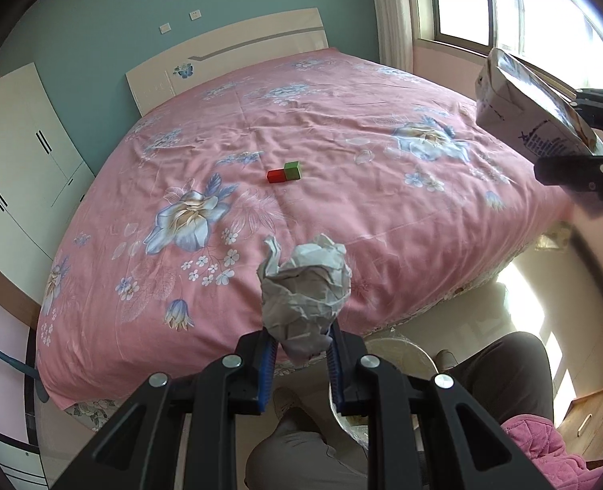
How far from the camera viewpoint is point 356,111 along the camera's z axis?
0.670m

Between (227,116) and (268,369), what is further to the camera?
(227,116)

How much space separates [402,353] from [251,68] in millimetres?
2112

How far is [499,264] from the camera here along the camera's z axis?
46.9 cm

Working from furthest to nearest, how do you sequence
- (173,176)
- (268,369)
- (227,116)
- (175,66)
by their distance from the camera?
(175,66) → (227,116) → (173,176) → (268,369)

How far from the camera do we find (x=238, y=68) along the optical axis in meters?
1.669

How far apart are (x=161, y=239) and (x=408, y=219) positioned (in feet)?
1.573

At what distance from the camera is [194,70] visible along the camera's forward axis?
1550 mm

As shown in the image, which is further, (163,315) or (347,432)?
(347,432)

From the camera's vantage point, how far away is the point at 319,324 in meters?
0.090

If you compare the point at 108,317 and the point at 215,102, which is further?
the point at 215,102

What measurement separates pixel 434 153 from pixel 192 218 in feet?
1.831

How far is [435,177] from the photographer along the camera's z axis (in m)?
0.424

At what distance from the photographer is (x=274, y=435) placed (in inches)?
14.31

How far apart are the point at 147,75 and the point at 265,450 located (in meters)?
2.475

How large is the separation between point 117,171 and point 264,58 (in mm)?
1590

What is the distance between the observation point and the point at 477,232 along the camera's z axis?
36.0 cm

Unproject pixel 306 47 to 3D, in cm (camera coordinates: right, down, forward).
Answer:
(4.4, -176.8, 166.4)

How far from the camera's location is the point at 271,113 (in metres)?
0.776

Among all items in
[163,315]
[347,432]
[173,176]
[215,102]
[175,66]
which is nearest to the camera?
[163,315]

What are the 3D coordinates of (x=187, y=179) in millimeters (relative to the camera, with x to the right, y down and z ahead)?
(-307, -181, 596)

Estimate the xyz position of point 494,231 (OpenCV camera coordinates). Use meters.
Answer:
(0.370, -0.030, 0.363)

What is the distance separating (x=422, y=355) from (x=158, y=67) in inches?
98.44
